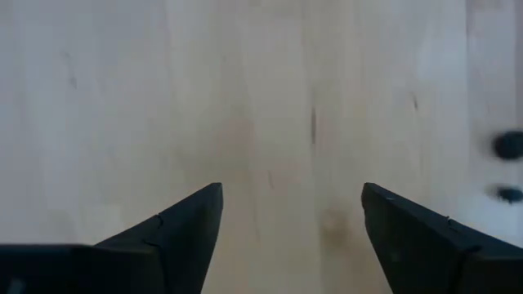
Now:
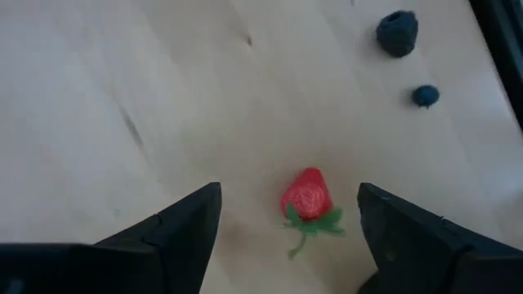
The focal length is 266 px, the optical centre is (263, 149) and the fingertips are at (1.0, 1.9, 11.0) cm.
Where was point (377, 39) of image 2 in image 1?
[493, 143]
